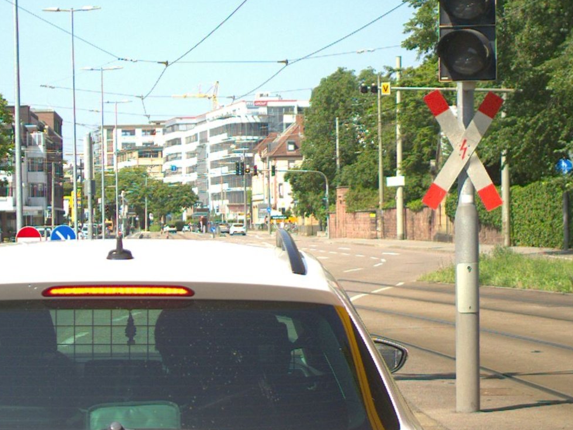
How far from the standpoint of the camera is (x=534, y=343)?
2173 cm

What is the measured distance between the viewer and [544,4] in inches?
2331

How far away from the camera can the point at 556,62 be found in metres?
61.7

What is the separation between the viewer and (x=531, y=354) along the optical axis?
19837mm

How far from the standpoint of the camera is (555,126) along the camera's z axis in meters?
60.0

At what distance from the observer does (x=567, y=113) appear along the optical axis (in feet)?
197

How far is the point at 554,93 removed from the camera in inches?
2429

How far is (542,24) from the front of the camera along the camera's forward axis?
59.3 metres

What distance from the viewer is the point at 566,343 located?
71.7ft
